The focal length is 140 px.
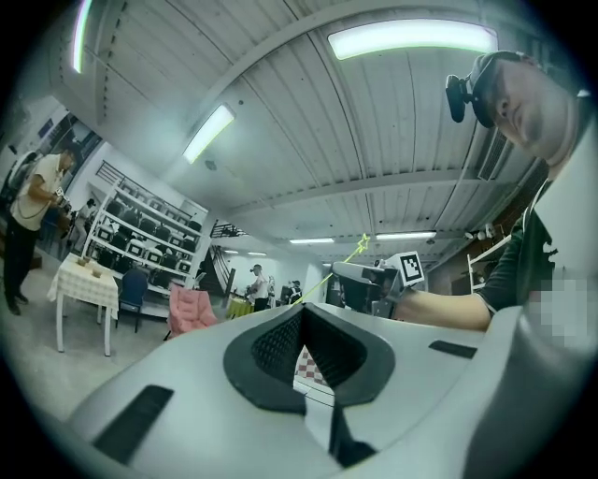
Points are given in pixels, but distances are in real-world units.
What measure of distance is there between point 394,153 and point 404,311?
195.8 cm

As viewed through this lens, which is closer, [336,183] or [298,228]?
[336,183]

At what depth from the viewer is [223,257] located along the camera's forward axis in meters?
5.54

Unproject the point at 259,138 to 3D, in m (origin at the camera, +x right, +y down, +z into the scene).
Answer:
(-0.554, -1.300, 1.602)

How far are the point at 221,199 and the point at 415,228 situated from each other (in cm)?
470.6

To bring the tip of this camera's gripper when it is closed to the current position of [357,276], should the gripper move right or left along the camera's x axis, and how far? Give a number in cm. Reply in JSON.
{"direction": "right", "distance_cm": 10.3}

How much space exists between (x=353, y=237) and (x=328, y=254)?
1.80 metres

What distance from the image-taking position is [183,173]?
227.8 cm

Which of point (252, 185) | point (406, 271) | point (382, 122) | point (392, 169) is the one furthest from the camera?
point (252, 185)

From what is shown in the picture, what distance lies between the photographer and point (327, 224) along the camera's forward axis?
3.45 m

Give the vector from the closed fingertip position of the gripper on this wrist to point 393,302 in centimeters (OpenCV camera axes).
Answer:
(18.1, 8.0, 13.3)

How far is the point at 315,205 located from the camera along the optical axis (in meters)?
2.83

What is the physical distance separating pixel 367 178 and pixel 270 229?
320.5 cm

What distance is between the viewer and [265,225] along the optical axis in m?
4.18

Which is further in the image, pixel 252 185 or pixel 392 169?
pixel 252 185

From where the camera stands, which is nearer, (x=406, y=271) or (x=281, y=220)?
(x=406, y=271)

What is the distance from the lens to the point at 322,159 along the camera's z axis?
5.878 feet

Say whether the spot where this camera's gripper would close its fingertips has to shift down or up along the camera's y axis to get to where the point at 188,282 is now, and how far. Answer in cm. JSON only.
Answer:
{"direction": "down", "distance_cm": 86.6}

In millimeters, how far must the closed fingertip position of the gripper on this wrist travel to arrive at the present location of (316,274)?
5129

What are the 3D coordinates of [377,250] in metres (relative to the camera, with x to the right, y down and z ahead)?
(2.650, 0.445, 4.525)

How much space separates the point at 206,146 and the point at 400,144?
7.620ft

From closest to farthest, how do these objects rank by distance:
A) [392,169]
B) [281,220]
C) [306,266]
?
[392,169] → [281,220] → [306,266]

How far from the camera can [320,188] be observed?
229.4 centimetres

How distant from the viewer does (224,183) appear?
256.5 cm

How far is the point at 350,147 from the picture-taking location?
5.015 ft

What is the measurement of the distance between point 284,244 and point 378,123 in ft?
13.72

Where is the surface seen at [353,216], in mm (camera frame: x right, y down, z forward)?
(1136, -453, 2940)
